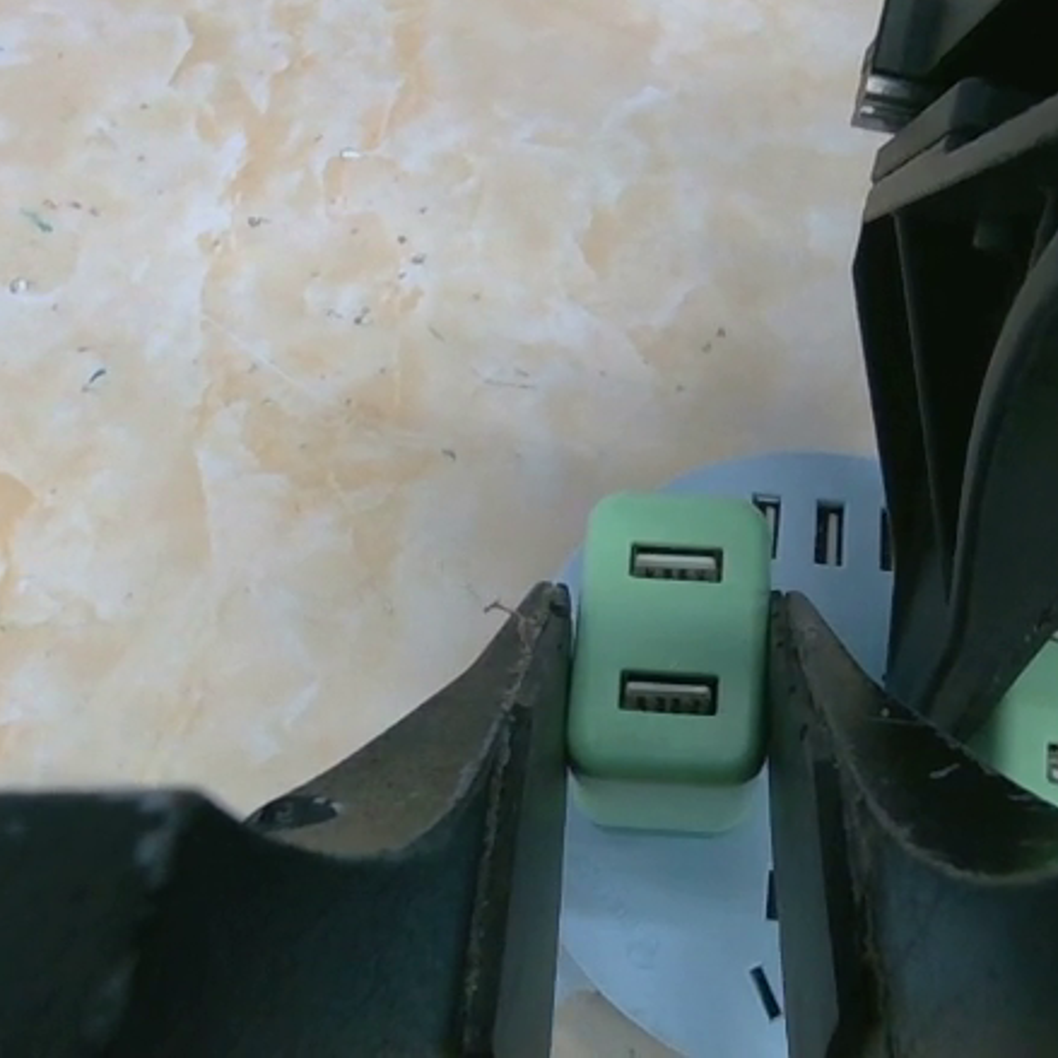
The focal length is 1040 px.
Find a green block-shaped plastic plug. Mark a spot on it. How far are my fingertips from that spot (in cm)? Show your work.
Where the fingertips would meet: at (667, 615), depth ≈ 14.9 cm
Green block-shaped plastic plug: at (676, 557), depth ≈ 14.1 cm
Ahead = object depth - fingertip depth = 14.1 - 14.9 = -0.8 cm
Right of the fingertips ≈ 0.1 cm
Down from the fingertips ≈ -0.9 cm
Straight-line distance = √(ahead² + right² + down²) = √((-0.8)² + 0.1² + (-0.9)²) = 1.2 cm
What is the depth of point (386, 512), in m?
0.223
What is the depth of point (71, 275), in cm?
24.8
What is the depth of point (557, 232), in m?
0.257
